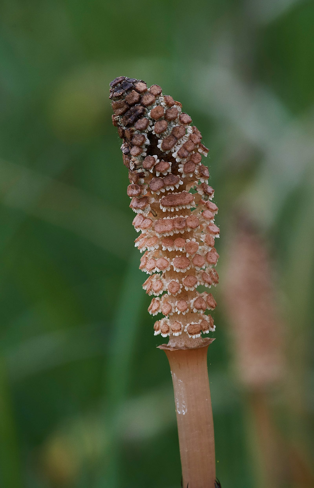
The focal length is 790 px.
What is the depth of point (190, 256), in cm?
7.8
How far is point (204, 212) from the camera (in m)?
0.08
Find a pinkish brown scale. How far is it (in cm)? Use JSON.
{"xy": [177, 200], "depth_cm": 7.7}
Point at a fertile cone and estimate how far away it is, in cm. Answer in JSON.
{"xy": [168, 207], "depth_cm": 7.7}
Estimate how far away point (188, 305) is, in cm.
7.9
